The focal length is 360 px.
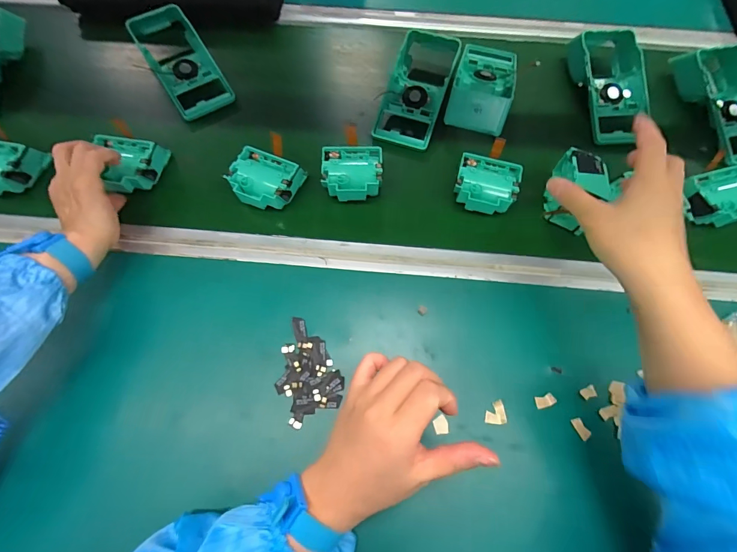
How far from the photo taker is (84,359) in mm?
411

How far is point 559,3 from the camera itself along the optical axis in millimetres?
824

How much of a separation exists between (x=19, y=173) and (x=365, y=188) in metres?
0.449

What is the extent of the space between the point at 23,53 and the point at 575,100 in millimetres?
875

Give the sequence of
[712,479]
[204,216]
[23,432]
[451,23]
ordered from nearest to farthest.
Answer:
1. [712,479]
2. [23,432]
3. [204,216]
4. [451,23]

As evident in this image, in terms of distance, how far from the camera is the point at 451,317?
1.329 ft

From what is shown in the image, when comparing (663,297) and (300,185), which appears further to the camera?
(300,185)

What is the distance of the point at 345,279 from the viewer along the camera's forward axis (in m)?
0.420

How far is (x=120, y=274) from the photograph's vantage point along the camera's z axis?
1.413ft

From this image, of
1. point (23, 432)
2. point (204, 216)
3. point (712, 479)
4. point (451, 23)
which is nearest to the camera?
point (712, 479)

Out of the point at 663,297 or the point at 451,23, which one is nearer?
the point at 663,297

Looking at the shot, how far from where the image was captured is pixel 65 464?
1.315 feet

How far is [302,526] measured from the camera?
0.271 meters

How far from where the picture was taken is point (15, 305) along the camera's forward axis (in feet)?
0.990

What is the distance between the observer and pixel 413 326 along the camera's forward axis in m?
0.399

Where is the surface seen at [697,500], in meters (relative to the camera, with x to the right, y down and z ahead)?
(0.224, 0.152, 0.246)

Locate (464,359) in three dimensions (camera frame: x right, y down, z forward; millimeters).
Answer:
(103, 89, 389)

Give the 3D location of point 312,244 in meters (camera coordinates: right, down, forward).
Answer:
(-0.068, -0.038, 0.441)

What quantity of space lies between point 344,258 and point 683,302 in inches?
12.28

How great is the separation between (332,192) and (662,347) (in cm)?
35.3

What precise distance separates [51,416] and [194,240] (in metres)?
0.235

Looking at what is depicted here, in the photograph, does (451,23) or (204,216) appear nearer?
(204,216)

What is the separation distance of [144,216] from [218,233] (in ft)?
0.354
